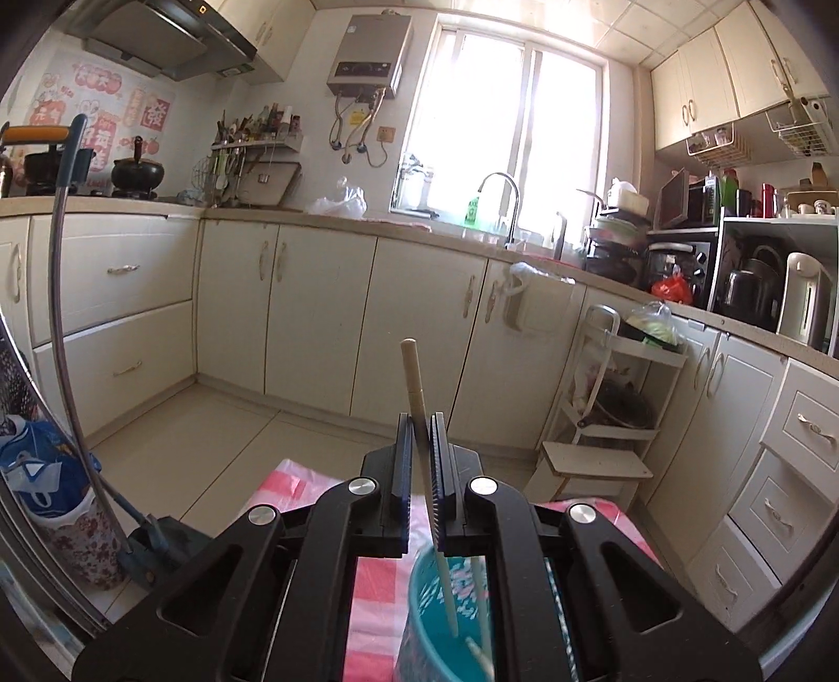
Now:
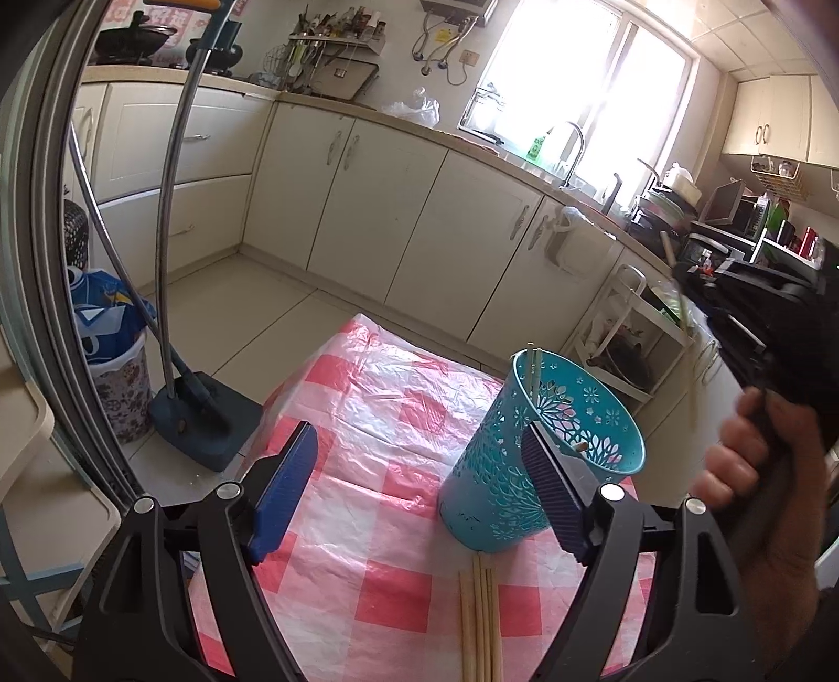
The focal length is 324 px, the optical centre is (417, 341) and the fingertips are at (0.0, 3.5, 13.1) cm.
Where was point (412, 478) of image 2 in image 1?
[356, 664]
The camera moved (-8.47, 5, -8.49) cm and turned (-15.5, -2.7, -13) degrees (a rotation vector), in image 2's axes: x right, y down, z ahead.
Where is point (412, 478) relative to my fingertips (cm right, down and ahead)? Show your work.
Match in image 1: (356, 664)
Lens distortion: too large to triangulate
Depth by eye ≈ 29.7 cm
Right of the camera ≈ -0.4 cm
Down from the camera ≈ 13.5 cm
From the fingertips = (right, down, depth) − fingertips = (-0.4, 13.5, 29.7) − (0.0, 3.5, 13.1) = (-0.4, 10.0, 16.6) cm
Between the fingers? no
